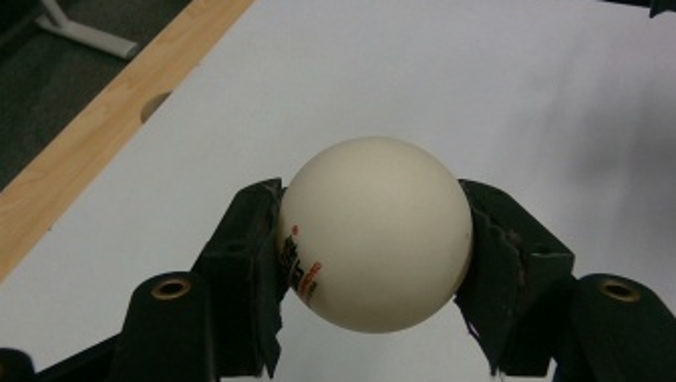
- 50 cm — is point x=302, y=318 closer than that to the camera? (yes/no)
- Yes.
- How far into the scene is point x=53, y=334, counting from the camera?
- 28.4 cm.
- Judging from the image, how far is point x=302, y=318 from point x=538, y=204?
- 17.9 cm.
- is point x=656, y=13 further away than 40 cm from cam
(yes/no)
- No.
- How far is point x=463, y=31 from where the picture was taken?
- 41.4 cm.
